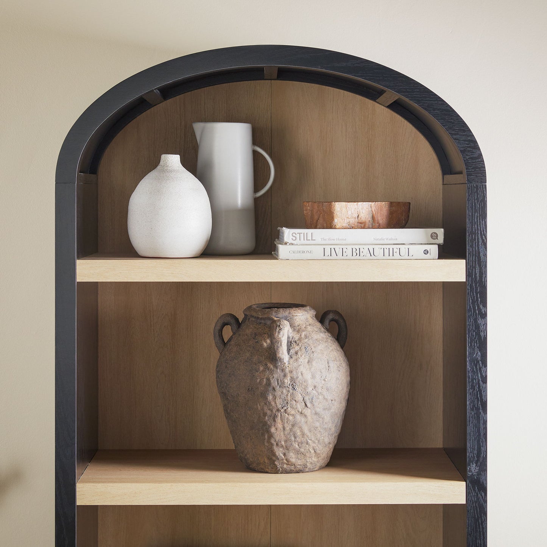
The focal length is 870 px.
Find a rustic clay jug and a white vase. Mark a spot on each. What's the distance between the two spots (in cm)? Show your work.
Rustic clay jug: pixel (282, 385), depth ~ 149.6 cm
White vase: pixel (169, 212), depth ~ 149.9 cm
Offset across the image ~ 35.5 cm
Depth offset = 149.9 - 149.6 = 0.3 cm
Straight-line distance = sqrt(offset across the image**2 + depth offset**2) = sqrt(35.5**2 + 0.3**2) = 35.5 cm
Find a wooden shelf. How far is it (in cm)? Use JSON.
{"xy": [265, 487], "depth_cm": 149.6}
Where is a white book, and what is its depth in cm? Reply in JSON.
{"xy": [354, 253], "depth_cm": 149.9}
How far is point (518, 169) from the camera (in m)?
1.767
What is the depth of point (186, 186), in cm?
152.1
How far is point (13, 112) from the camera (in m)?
1.744
